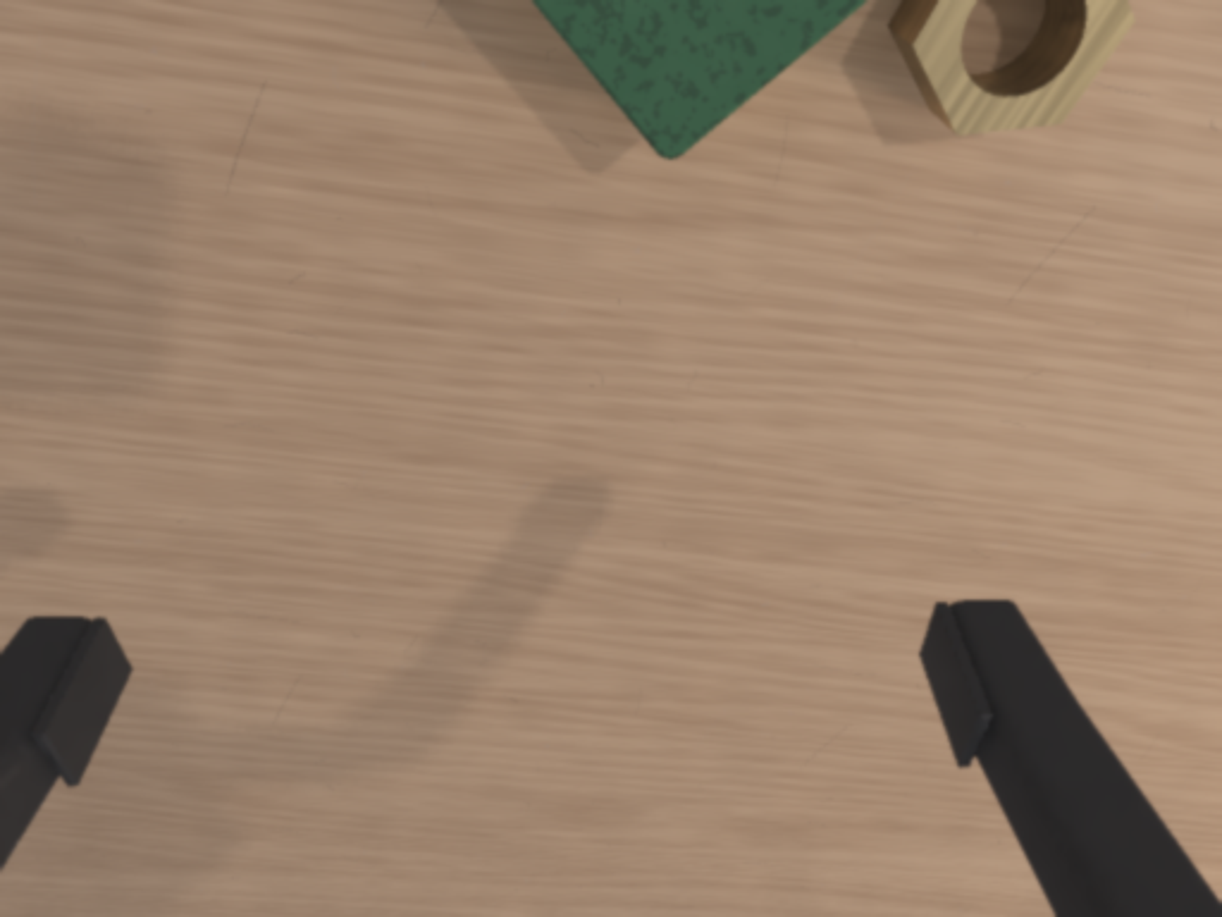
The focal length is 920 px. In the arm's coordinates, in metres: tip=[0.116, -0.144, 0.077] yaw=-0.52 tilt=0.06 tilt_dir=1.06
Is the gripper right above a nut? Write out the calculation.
Nut: pixel (1020, 82)
Going straight down, the gripper lands at: (551, 300)
Error right in the picture ≈ 0.086 m
Error up in the picture ≈ 0.047 m
Picture right, in the arm's axes = (cos(yaw), sin(yaw)) = (cos(-0.52), sin(-0.52)) = (0.868, -0.497)
Picture up, in the arm's axes = (-sin(yaw), cos(yaw)) = (0.497, 0.868)
Move = error right * picture right + error up * picture up = 0.086 * (0.868, -0.497) + 0.047 * (0.497, 0.868) = (0.098, -0.002) m
New position = tip + move = (0.116, -0.144) + (0.098, -0.002) = (0.214, -0.146) m
Length of the move = sqrt(0.098^2 + (-0.002)^2) = 0.098 m
Lined up (within 0.02 m)? 0.098 >= 0.02, so no
